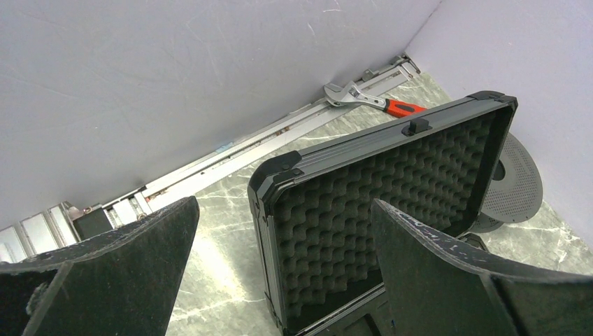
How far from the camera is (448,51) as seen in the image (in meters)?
0.63

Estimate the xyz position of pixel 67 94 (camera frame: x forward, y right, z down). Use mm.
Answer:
(256, -196, -65)

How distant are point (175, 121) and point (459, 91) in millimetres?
583

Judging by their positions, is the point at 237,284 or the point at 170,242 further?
the point at 237,284

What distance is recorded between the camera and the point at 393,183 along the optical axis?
0.34 m

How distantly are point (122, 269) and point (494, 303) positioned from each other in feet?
0.30

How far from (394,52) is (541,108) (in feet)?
0.98

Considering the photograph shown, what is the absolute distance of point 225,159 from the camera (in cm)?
48.8

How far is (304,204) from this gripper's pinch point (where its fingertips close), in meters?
0.13

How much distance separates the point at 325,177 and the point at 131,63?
20.3cm

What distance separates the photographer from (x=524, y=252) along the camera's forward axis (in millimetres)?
533

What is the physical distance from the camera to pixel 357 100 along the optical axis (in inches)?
22.71

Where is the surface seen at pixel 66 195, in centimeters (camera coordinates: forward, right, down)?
(37.4, -28.7, 3.2)

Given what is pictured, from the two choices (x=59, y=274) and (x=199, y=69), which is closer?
(x=59, y=274)

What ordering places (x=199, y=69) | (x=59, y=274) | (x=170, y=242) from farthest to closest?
(x=199, y=69)
(x=170, y=242)
(x=59, y=274)

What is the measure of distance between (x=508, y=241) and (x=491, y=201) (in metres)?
0.12

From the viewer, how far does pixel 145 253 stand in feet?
0.32

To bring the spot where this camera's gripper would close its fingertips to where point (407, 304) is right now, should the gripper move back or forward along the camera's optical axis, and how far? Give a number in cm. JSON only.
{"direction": "back", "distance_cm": 4.7}

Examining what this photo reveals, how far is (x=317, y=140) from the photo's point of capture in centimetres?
53.2

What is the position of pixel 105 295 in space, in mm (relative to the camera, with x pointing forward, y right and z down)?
(78, -50, 33)

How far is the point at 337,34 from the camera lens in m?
0.44

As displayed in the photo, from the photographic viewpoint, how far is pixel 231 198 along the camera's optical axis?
451 mm

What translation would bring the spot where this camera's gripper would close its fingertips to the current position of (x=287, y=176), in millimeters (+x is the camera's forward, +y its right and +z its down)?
(85, 0, -13)

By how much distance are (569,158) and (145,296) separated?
70.9cm

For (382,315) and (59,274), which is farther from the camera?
(382,315)

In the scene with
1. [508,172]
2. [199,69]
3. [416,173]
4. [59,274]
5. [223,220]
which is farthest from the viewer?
[508,172]

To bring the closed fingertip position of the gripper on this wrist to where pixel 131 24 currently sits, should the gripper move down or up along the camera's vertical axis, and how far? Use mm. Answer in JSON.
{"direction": "up", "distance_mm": 133}
